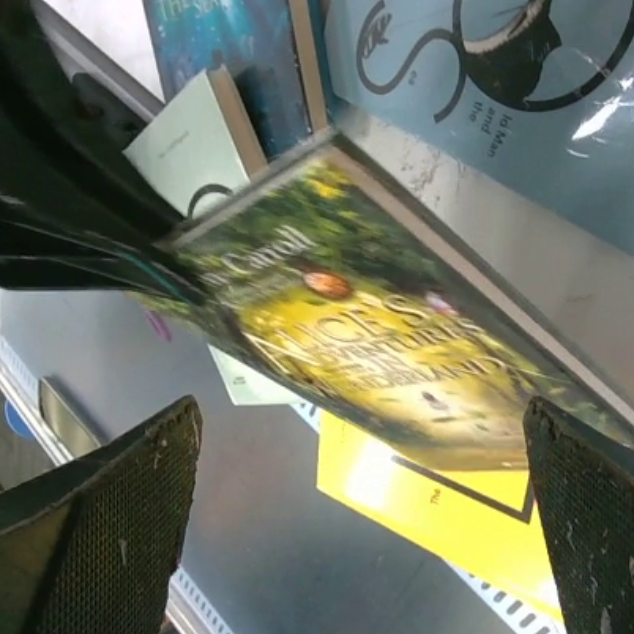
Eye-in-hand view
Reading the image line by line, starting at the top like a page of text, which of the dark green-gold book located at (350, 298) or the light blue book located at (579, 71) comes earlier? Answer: The light blue book
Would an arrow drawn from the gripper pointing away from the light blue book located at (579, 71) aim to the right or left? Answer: Left
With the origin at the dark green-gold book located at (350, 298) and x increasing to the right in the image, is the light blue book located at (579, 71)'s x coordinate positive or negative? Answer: Positive
